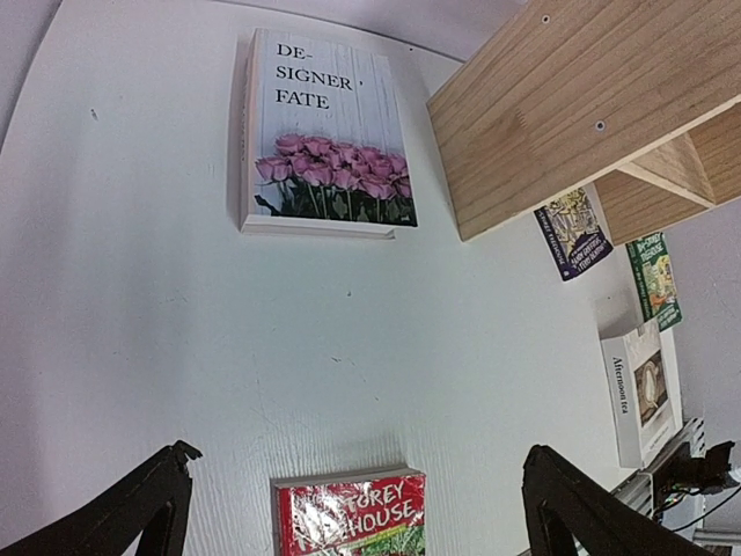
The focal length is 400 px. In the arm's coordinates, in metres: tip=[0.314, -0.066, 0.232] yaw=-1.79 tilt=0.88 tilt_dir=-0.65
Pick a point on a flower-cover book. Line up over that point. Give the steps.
Flower-cover book: at (325, 168)
Spot straight below the gripper: (231, 422)
Gap right in the image ≈ 0.055 m
Gap up in the image ≈ 0.216 m
Image right, in the arm's axes = (cos(yaw), sin(yaw)) = (cos(-1.79), sin(-1.79)) = (-0.217, -0.976)
Image up, in the arm's axes = (-sin(yaw), cos(yaw)) = (0.976, -0.217)
Move = gap right × image right + gap up × image up = 0.055 × (-0.217, -0.976) + 0.216 × (0.976, -0.217) = (0.199, -0.101) m
Target = tip + move = (0.314, -0.066) + (0.199, -0.101) = (0.513, -0.167) m
Distance to move = √(0.199² + (-0.101)²) = 0.223 m
Lined up to begin with (within 0.02 m)? 0.223 ≥ 0.02, so no
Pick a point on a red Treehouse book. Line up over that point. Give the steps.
Red Treehouse book: at (366, 514)
Spot straight below the gripper: (231, 422)
Gap right in the image ≈ 0.111 m
Gap up in the image ≈ -0.080 m
Image right, in the arm's axes = (cos(yaw), sin(yaw)) = (cos(-1.79), sin(-1.79)) = (-0.217, -0.976)
Image up, in the arm's axes = (-sin(yaw), cos(yaw)) = (0.976, -0.217)
Move = gap right × image right + gap up × image up = 0.111 × (-0.217, -0.976) + (-0.080) × (0.976, -0.217) = (-0.102, -0.091) m
Target = tip + move = (0.314, -0.066) + (-0.102, -0.091) = (0.212, -0.157) m
Distance to move = √((-0.102)² + (-0.091)²) = 0.137 m
Lined up to begin with (within 0.02 m)? 0.137 ≥ 0.02, so no
